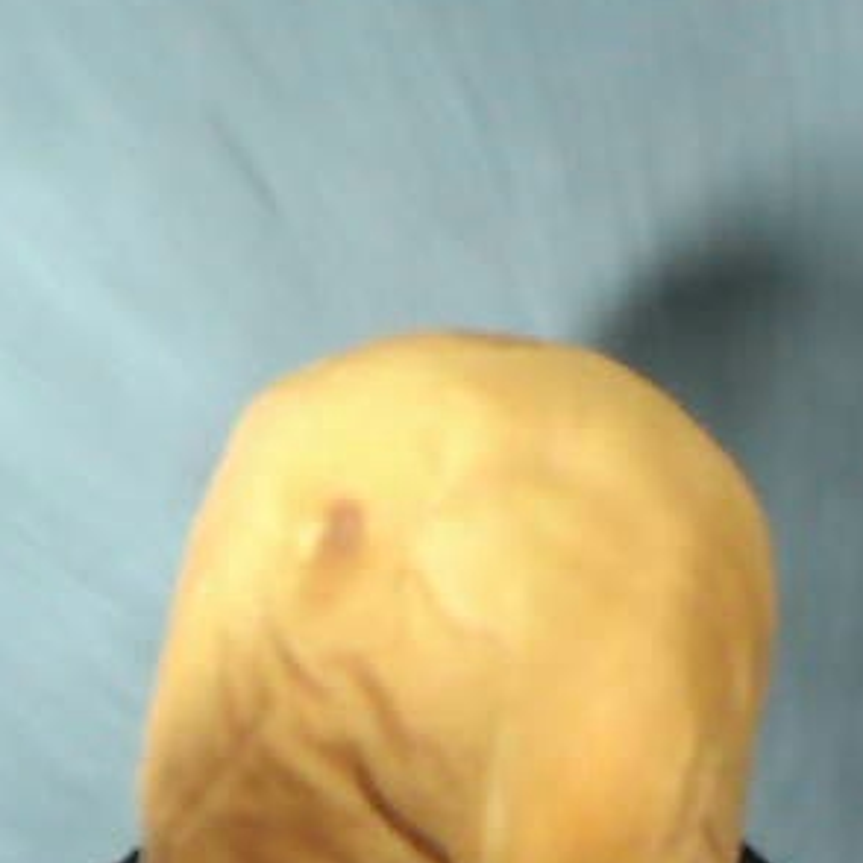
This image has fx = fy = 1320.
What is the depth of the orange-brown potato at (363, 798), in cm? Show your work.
Actual size ≈ 4.1 cm
Endpoints: (146, 769), (736, 848)
Apparent size = sqrt((736 - 146)^2 + (848 - 769)^2) = 595 px
Depth = focal length * actual size / apparent size = 1320 * 4.1 / 595 = 9.1 cm
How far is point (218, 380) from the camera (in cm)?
19.0
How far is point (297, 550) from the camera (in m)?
0.09
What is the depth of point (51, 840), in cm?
20.9
